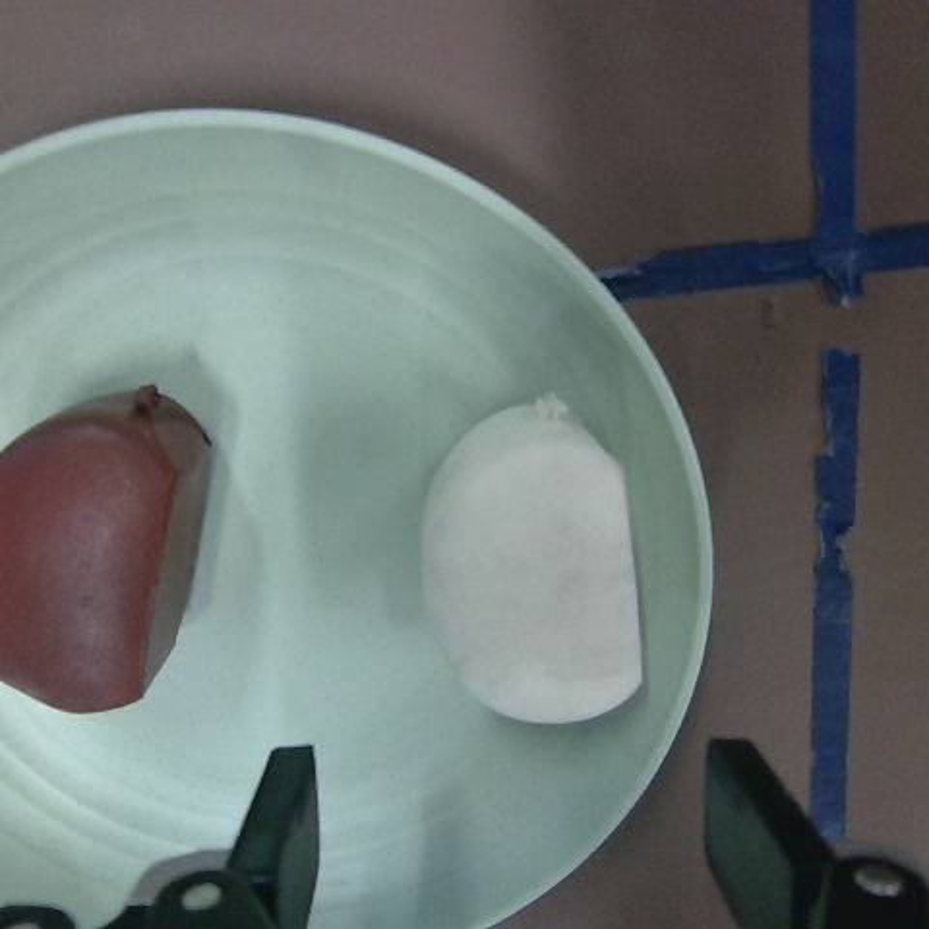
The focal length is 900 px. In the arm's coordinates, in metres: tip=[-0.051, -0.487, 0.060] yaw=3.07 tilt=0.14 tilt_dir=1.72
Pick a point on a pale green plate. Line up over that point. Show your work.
Pale green plate: at (337, 299)
Where the gripper would land: (496, 719)
Gap right in the image ≈ -0.031 m
Gap up in the image ≈ 0.084 m
Image right, in the arm's axes = (cos(yaw), sin(yaw)) = (cos(3.07), sin(3.07)) = (-0.997, 0.072)
Image up, in the arm's axes = (-sin(yaw), cos(yaw)) = (-0.072, -0.997)
Move = gap right * image right + gap up * image up = -0.031 * (-0.997, 0.072) + 0.084 * (-0.072, -0.997) = (0.025, -0.086) m
Goal = tip + move = (-0.051, -0.487) + (0.025, -0.086) = (-0.026, -0.573) m
Distance to move = sqrt(0.025^2 + (-0.086)^2) = 0.090 m
Lined up to begin with (within 0.02 m)? 0.090 >= 0.02, so no
